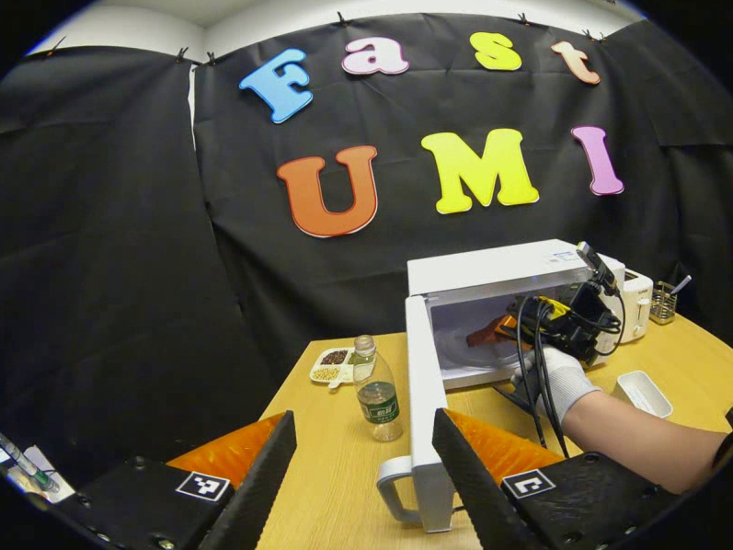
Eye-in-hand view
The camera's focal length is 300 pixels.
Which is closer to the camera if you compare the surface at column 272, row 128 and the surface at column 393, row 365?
surface at column 393, row 365
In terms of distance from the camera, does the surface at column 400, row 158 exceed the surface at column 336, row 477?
Yes
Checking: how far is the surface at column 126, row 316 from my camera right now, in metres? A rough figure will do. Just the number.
0.55
